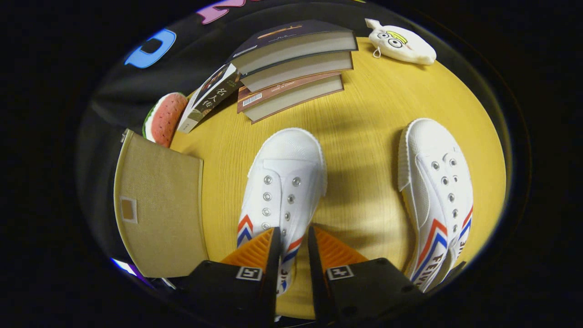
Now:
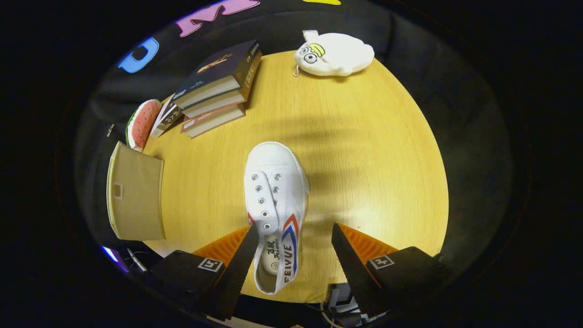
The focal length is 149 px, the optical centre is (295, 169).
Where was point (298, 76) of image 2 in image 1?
[381, 59]
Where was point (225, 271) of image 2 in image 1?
on the gripper
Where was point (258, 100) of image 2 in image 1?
[353, 76]
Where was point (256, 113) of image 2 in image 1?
[358, 88]
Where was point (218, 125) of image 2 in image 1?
[301, 102]
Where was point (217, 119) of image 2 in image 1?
[303, 92]
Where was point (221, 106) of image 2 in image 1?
[313, 73]
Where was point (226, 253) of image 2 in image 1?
on the gripper
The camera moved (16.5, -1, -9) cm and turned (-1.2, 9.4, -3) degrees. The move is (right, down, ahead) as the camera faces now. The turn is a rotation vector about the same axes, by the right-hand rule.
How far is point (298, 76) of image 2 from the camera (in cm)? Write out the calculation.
Match in image 1: (381, 59)
Lens distortion: too large to triangulate
Estimated depth ≈ 31.6 cm
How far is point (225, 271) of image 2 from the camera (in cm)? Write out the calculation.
Match in image 1: it moves with the camera, so can't triangulate
Estimated depth ≈ 6.4 cm
